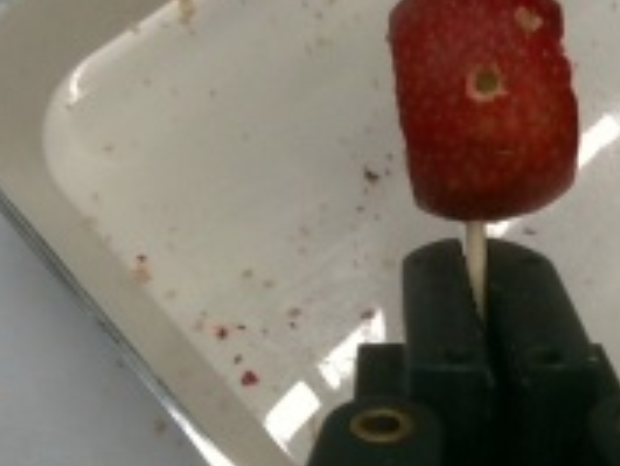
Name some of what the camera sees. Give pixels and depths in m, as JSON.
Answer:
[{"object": "thin wooden skewer", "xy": [478, 254], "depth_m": 0.093}, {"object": "white rectangular tray", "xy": [71, 33], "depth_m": 0.155}]

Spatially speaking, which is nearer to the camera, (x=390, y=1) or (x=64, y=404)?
(x=64, y=404)

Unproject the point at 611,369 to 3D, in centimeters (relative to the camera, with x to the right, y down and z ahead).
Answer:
(3.2, 1.4, 7.7)

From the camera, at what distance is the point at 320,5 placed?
0.529 feet

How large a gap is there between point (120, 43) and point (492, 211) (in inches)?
4.00

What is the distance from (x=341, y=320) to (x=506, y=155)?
0.06 metres

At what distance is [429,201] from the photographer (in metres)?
0.09

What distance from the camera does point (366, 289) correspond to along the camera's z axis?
0.446ft

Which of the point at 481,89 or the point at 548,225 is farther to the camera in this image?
the point at 548,225

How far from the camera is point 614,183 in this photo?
0.14 metres

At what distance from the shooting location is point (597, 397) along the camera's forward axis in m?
0.07

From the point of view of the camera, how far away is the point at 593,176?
142 mm

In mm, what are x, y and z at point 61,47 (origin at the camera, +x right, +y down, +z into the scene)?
(-48, -36, 155)

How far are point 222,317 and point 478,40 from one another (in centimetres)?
7.3

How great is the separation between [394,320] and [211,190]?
0.139ft

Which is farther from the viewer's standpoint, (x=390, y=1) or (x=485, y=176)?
(x=390, y=1)

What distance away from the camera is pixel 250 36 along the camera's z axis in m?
0.16

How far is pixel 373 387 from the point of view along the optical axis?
0.08 meters
